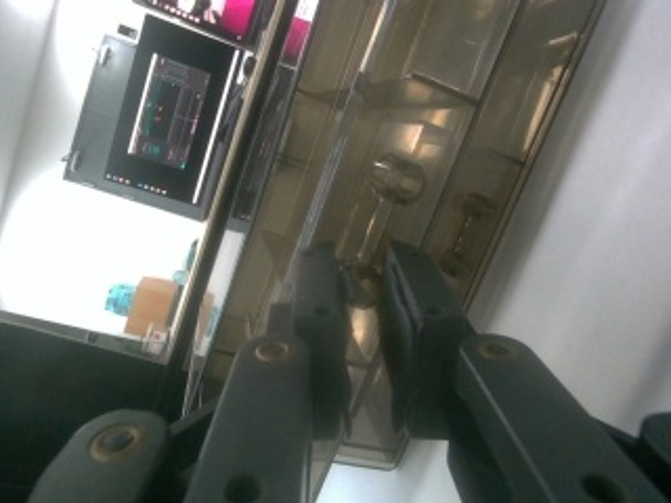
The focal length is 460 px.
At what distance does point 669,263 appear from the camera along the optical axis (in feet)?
0.429

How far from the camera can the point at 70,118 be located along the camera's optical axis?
374.5 centimetres

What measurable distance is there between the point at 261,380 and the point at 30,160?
4.522m

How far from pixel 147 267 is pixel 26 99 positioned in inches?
66.69

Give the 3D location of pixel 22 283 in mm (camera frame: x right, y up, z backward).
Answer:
(-2703, -280, -3778)

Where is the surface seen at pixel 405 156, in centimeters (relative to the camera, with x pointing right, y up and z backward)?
(2.5, 3.4, -16.6)

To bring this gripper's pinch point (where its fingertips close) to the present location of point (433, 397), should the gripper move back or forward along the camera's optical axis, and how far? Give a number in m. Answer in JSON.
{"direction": "back", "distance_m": 0.035}

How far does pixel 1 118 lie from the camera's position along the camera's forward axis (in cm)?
337.6

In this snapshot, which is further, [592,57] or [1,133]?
[1,133]

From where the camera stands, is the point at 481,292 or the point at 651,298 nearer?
the point at 651,298

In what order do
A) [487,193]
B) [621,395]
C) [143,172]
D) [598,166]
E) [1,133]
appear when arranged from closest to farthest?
[621,395], [598,166], [487,193], [143,172], [1,133]

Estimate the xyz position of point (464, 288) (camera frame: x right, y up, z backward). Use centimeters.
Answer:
(5.6, -1.6, -20.0)

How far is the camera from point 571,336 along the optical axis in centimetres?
15.4

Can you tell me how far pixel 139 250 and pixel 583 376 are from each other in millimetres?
4234

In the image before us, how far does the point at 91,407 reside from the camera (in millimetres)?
1118

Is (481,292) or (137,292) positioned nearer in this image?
(481,292)

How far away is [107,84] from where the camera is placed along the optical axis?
384.3 cm

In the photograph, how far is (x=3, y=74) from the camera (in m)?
3.268

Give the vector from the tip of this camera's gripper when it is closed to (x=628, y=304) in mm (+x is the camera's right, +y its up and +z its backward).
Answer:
(83, -8, -25)

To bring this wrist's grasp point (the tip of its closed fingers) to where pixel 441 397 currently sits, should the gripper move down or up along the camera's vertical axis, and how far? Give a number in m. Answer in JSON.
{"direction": "down", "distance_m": 0.017}

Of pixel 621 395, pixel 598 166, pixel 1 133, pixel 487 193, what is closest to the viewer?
pixel 621 395

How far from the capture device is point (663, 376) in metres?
0.124

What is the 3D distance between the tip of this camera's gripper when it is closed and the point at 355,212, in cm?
4.6

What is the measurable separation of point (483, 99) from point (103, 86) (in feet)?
14.496

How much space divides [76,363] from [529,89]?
124.4 cm

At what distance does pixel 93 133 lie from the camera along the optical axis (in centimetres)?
386.4

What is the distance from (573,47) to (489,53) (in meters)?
0.039
